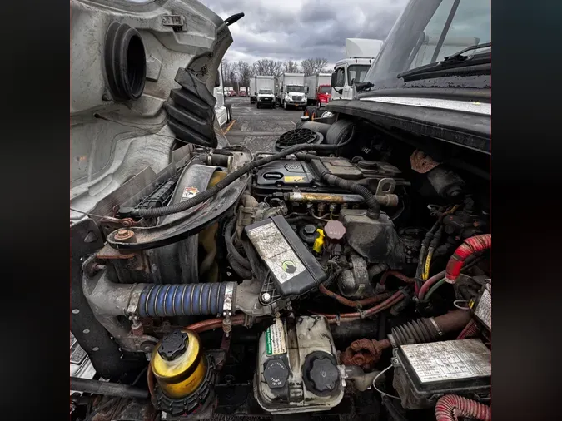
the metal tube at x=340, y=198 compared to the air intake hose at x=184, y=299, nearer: air intake hose
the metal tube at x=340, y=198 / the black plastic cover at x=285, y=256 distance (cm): 35.0
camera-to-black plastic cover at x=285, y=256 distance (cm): 100.6
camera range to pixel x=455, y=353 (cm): 93.5
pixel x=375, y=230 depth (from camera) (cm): 113.9
